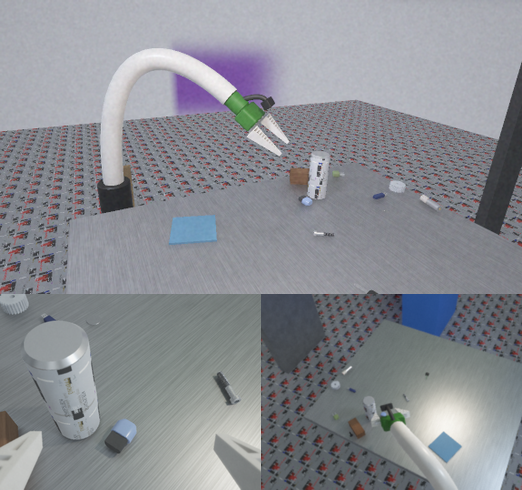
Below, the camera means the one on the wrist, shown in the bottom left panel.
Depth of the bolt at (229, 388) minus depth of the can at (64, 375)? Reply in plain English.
Estimated 0.137 m.

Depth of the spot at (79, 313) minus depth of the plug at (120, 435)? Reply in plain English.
Estimated 0.141 m.

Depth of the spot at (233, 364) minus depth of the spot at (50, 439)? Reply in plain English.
Estimated 0.075 m.

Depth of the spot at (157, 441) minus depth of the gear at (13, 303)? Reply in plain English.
Estimated -0.109 m.

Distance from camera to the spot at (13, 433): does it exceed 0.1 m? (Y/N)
Y

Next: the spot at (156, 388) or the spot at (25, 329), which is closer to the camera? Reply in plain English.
The nearer one is the spot at (156, 388).

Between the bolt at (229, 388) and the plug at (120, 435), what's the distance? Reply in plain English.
Somewhere around 0.153 m.

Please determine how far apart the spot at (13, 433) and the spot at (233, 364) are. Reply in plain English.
0.304 m or so.

